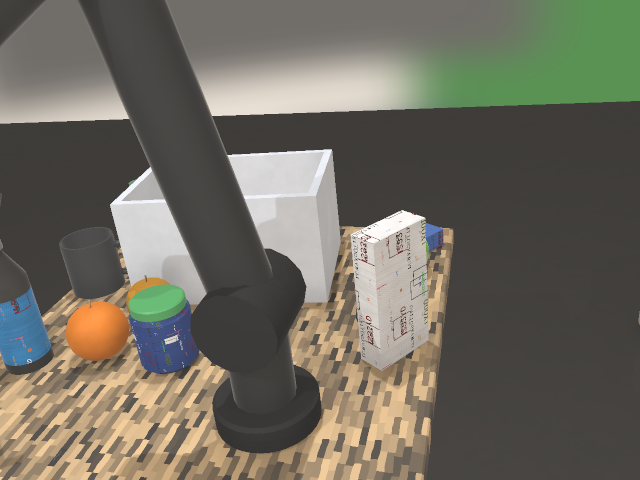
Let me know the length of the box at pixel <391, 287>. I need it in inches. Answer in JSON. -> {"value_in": 7.2}
